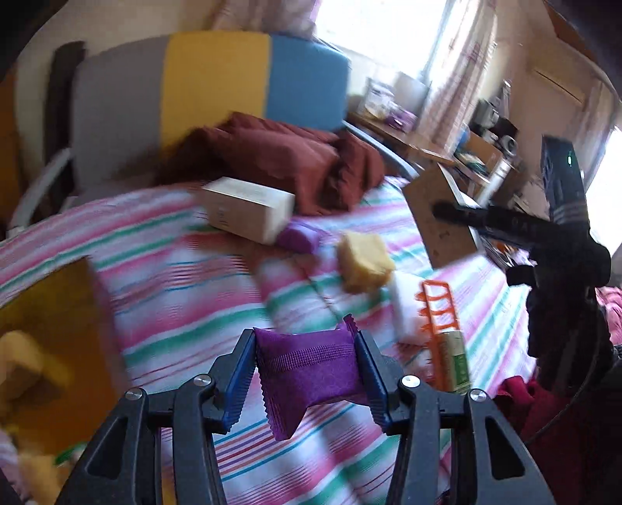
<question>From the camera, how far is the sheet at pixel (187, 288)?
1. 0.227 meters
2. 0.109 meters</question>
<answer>1</answer>
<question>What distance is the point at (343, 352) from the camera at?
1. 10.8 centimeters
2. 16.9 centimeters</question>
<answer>1</answer>
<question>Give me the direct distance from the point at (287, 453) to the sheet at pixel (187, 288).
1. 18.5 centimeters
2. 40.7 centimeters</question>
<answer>1</answer>
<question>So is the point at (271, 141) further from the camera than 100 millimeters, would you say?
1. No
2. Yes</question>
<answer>2</answer>
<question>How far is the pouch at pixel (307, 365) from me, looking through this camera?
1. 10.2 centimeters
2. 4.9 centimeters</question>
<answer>1</answer>
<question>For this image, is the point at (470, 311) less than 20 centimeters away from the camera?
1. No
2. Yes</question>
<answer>1</answer>
